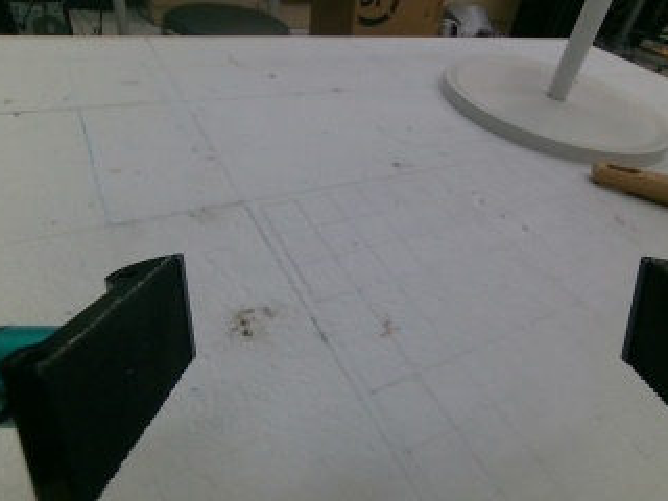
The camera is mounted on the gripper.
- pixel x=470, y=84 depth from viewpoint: 40.4cm.
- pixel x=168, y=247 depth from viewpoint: 21.0cm.
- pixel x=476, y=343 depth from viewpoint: 18.9cm.
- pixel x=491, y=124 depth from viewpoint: 36.2cm.
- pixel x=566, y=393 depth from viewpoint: 17.4cm.
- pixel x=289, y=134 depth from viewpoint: 31.9cm.
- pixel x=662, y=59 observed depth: 294.9cm.
